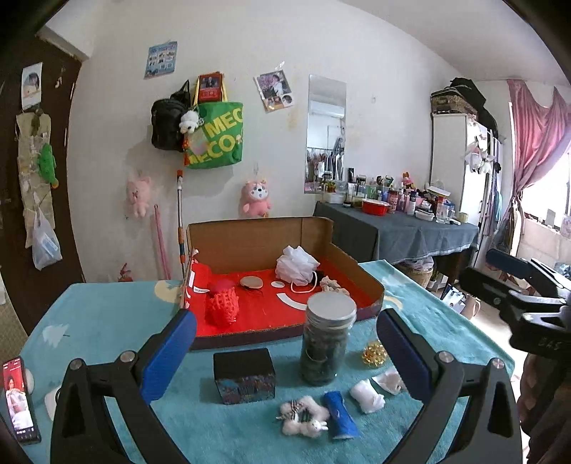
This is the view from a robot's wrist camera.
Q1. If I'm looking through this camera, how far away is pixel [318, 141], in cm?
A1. 137.1cm

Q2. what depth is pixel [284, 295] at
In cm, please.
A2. 46.8cm

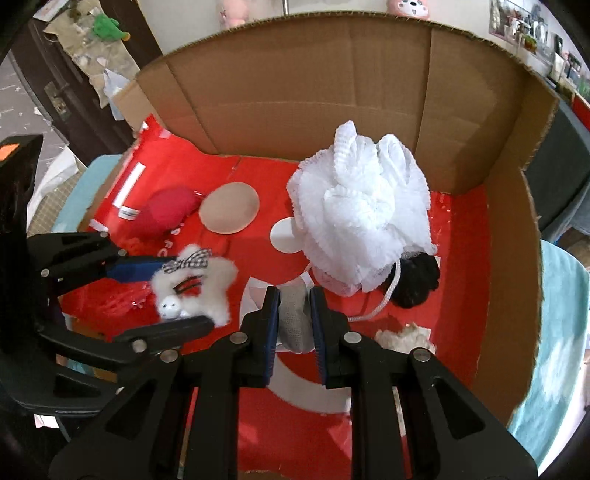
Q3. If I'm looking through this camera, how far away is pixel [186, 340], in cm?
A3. 10.8cm

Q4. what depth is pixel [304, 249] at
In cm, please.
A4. 14.7cm

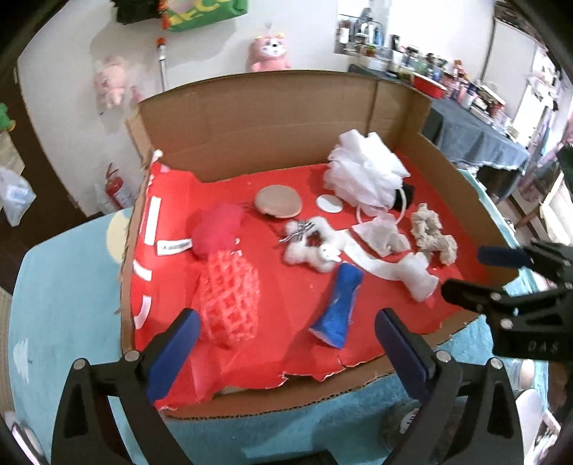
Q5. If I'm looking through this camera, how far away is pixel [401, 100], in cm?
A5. 22.2cm

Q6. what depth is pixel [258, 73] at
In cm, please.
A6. 17.2cm

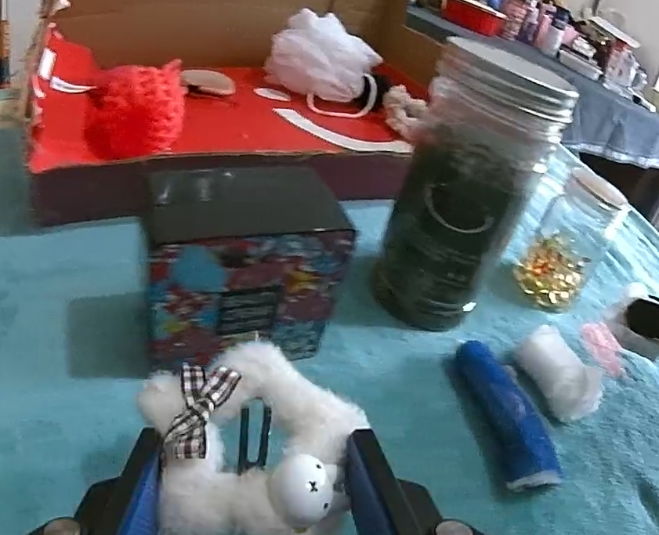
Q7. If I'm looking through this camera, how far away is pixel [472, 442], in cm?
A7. 18.3cm

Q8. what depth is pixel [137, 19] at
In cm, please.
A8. 38.3cm

